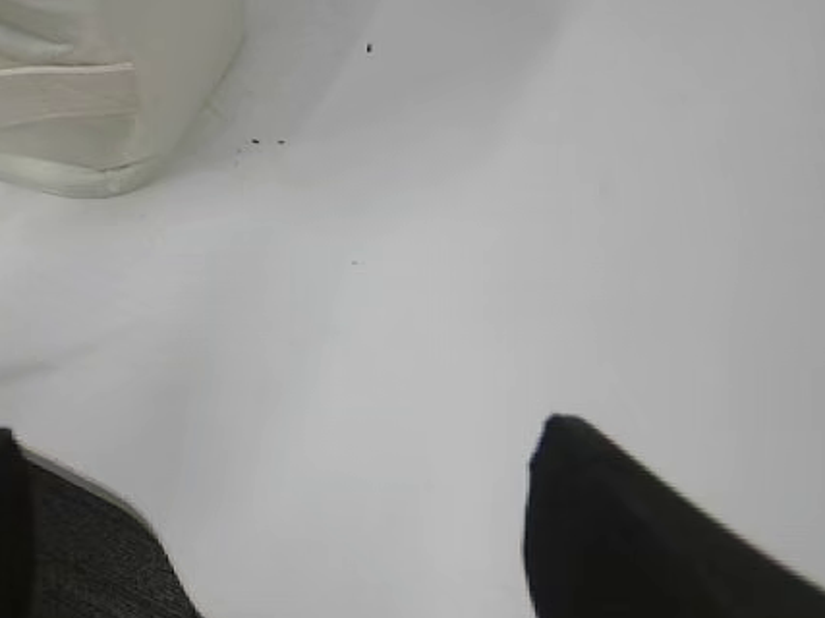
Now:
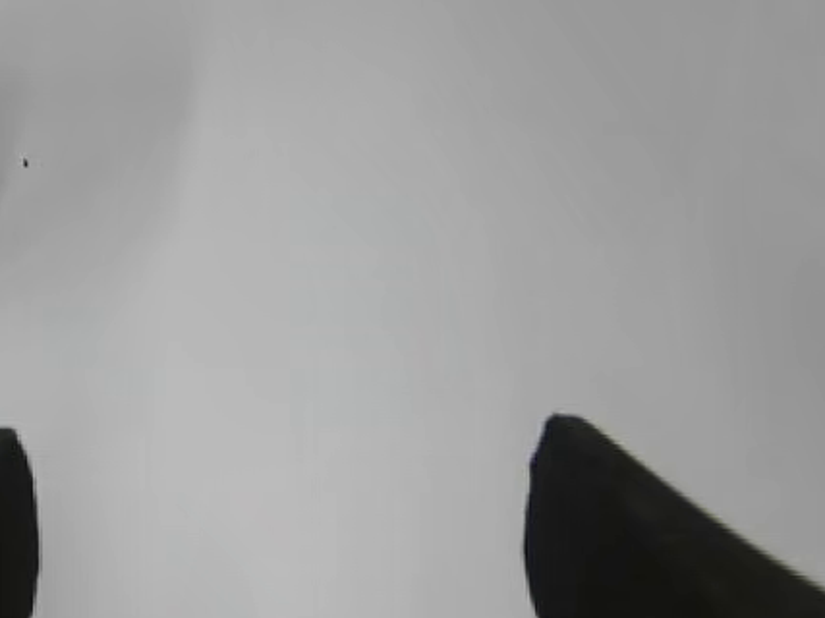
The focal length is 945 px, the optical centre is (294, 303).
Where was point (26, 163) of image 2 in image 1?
[369, 47]
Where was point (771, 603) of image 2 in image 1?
on the gripper
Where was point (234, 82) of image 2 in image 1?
[609, 24]
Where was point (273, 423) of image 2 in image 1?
[531, 397]
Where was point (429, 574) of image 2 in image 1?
hidden
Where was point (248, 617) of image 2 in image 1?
[445, 577]
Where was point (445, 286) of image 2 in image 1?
[770, 321]
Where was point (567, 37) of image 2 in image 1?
out of view
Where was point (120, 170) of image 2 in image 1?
[459, 84]
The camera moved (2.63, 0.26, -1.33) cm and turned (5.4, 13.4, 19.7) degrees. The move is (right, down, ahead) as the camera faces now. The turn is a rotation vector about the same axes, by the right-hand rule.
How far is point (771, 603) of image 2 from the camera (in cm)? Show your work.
Match in image 1: it moves with the camera, so can't triangulate
Depth ~ 7.8 cm
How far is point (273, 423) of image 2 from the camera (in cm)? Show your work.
Match in image 1: (531, 397)
Lens distortion: small
With the camera's turn undone = (531, 397) rotated by (-5.4, -13.4, -19.7) degrees = (343, 435)
Shift in x = 343 - 273 = 70 px
Pixels from centre = 343 - 294 = 49 px
Depth = (focal length * move right - pixels from centre * move ahead) / shift = (945 * 2.63 - 49 * (-1.33)) / 70 = (2485.35 - (-65.17)) / 70 = 2550.52 / 70 = 36.4 cm
